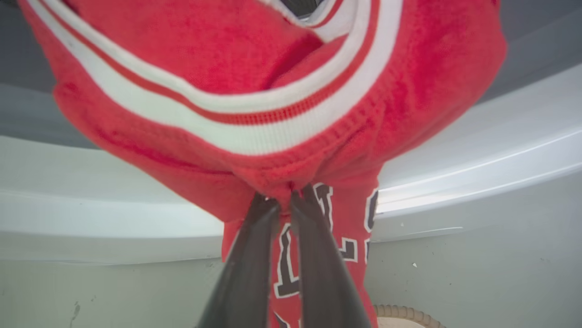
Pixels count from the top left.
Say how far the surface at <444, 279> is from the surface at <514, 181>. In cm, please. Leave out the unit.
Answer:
31.4
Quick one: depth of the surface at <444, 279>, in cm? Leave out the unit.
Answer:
35.4
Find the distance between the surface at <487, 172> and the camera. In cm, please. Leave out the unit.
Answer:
13.1
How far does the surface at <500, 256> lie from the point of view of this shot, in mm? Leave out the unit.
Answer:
369
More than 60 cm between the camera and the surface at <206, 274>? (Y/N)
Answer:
N
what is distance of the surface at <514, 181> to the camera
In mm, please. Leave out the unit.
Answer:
127
